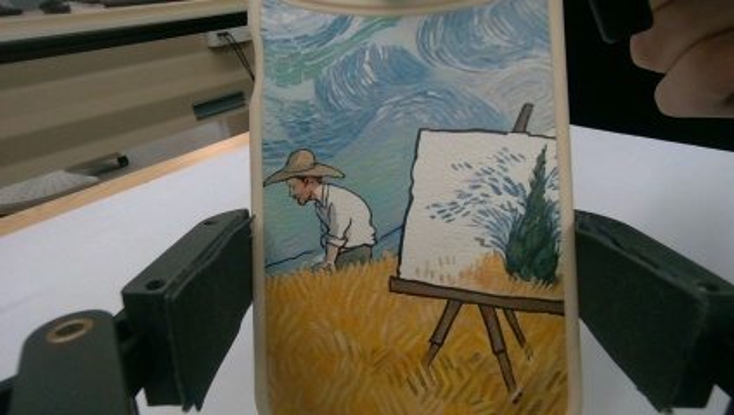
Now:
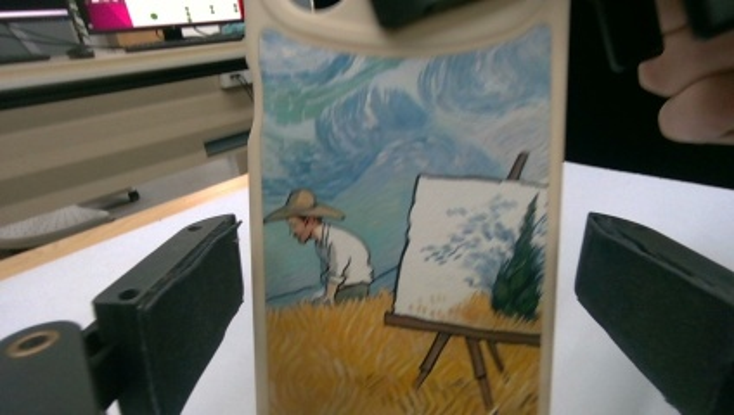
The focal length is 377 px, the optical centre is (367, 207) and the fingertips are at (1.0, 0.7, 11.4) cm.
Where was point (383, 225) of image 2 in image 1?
[385, 182]
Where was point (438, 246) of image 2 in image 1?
[444, 203]
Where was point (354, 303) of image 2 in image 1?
[356, 267]
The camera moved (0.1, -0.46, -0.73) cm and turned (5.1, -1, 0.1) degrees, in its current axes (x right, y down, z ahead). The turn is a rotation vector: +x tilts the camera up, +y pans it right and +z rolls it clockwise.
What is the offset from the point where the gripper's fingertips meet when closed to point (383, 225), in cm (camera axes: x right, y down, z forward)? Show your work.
Same point in image 1: (385, 182)
Lens distortion: small
With the camera's turn undone = (385, 182) rotated by (-5.1, 1, -0.1) degrees = (392, 216)
Disparity in x = 392 - 383 = 9 px, too small to triangulate
Estimated depth: about 8.1 cm
Right of the camera = (x - centre x) * depth / focal length = (383 - 367) * 8.1 / 377 = 0.3 cm
Down from the camera = (y - centre y) * depth / focal length = (225 - 207) * 8.1 / 377 = 0.4 cm
From the fingertips = (right, down, depth) - fingertips = (0.3, 0.4, 8.1) - (1.0, 0.7, 11.4) = (-0.7, -0.3, -3.3) cm
Between the fingers? maybe
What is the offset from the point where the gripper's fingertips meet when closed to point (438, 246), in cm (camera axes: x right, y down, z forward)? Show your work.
Same point in image 1: (444, 203)
Lens distortion: small
With the camera's turn undone = (444, 203) rotated by (-5.1, 1, -0.1) degrees = (451, 237)
Disparity in x = 451 - 438 = 13 px
Pixels from centre = 451 - 367 = 84 px
Depth = (focal length * move right - pixels from centre * move ahead) / disparity = (377 * 0.1 - 84 * (-0.73)) / 13 = (37.7 - (-61.32)) / 13 = 99.02 / 13 = 7.6 cm
Right of the camera = (x - centre x) * depth / focal length = (438 - 367) * 7.6 / 377 = 1.4 cm
Down from the camera = (y - centre y) * depth / focal length = (246 - 207) * 7.6 / 377 = 0.8 cm
From the fingertips = (right, down, depth) - fingertips = (1.4, 0.8, 7.6) - (1.0, 0.7, 11.4) = (0.4, 0.1, -3.8) cm
Between the fingers? maybe
